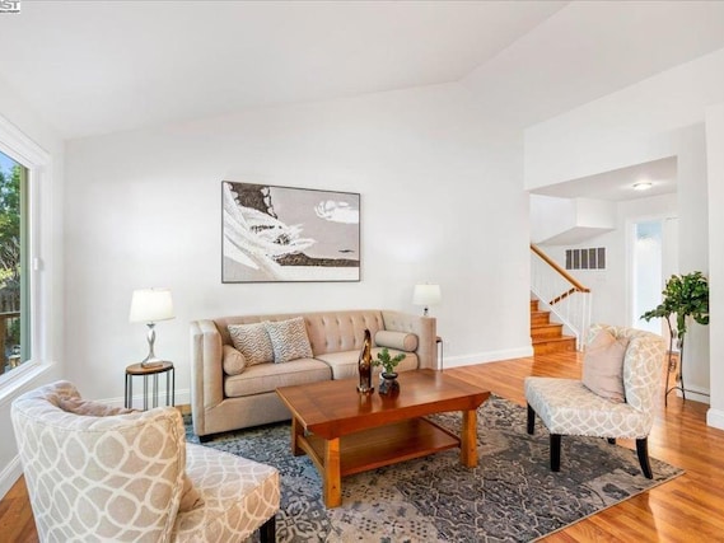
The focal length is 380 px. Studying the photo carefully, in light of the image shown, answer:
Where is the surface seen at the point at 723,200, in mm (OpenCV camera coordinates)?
(2952, -584, 3209)

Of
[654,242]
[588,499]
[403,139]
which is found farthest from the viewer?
[654,242]

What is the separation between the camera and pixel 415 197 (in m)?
4.74

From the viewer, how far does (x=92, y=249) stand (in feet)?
10.4

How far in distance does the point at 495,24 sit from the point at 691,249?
2.89 metres

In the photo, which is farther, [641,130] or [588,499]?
[641,130]

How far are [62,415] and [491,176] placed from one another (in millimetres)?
5263

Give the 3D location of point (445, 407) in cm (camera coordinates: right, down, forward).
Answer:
(52, 85, 238)

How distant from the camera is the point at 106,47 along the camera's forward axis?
1960mm

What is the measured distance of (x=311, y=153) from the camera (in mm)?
4088

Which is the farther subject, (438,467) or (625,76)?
(625,76)

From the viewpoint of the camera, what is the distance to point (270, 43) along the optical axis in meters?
2.49

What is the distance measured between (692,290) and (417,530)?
3.40 meters

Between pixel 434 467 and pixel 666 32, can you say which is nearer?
pixel 434 467

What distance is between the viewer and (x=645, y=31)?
3.53 m

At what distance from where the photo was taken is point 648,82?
4044mm

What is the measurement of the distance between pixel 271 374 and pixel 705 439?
132 inches

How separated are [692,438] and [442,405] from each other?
2.14 meters

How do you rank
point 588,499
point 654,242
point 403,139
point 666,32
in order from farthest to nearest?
point 654,242 → point 403,139 → point 666,32 → point 588,499

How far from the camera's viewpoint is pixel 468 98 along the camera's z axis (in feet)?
16.5

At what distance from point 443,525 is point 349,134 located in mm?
3767

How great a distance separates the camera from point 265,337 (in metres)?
3.32

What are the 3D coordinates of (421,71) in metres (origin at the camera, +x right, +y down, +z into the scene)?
(0.64, -2.18, 4.13)
